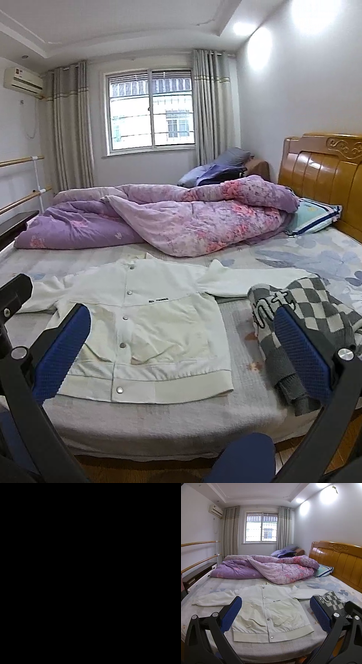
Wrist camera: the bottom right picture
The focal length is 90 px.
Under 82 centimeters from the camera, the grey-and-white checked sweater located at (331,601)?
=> Yes.
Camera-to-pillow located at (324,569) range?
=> About 124.5 centimeters.
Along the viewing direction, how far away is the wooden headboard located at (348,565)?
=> About 86.9 centimeters.
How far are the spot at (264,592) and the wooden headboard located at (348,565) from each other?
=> About 122.8 centimeters.
